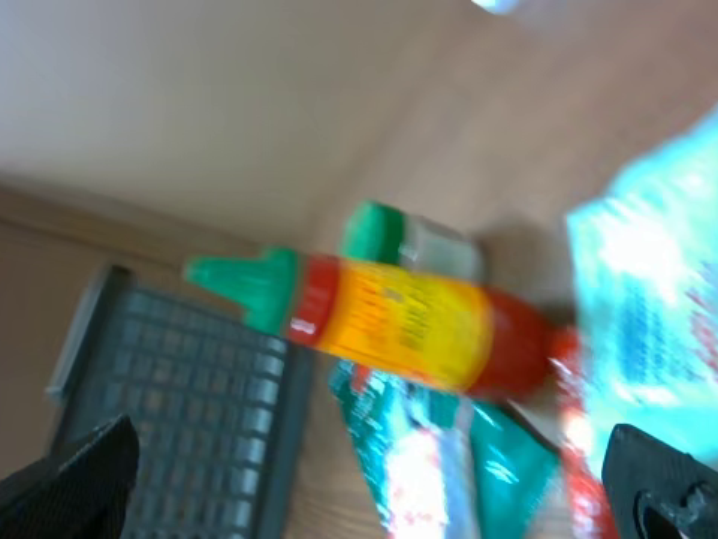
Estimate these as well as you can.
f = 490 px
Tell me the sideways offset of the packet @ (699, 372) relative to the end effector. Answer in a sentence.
The left-right offset of the packet @ (699, 372) with respect to the end effector is 10.1 cm right.

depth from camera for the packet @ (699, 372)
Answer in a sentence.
From the look of it, the packet @ (699, 372) is 14.8 cm from the camera.

